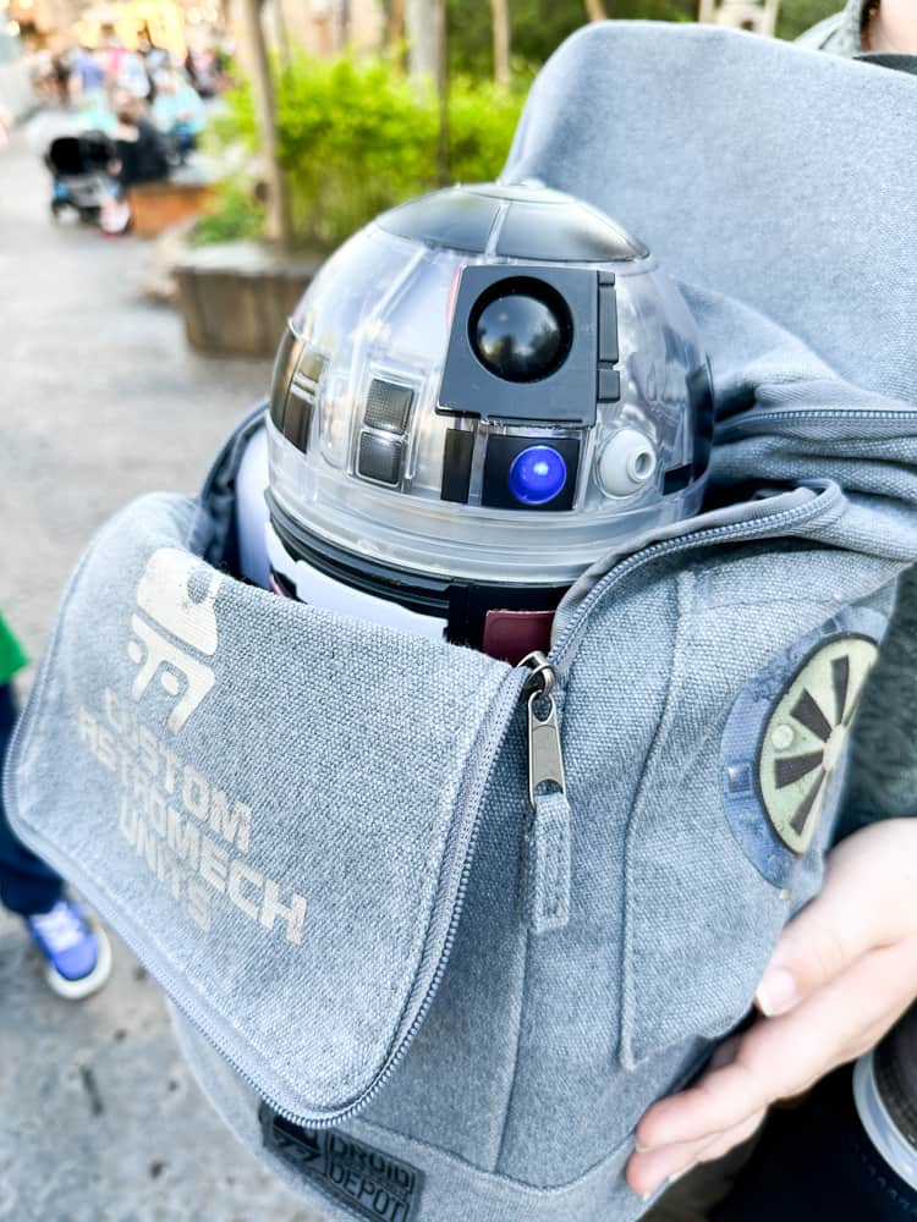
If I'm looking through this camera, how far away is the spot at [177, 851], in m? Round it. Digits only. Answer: 0.49
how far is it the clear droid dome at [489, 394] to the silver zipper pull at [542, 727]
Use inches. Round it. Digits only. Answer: 5
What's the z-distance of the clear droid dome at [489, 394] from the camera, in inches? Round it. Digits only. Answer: 18
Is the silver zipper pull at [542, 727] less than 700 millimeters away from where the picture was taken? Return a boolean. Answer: true
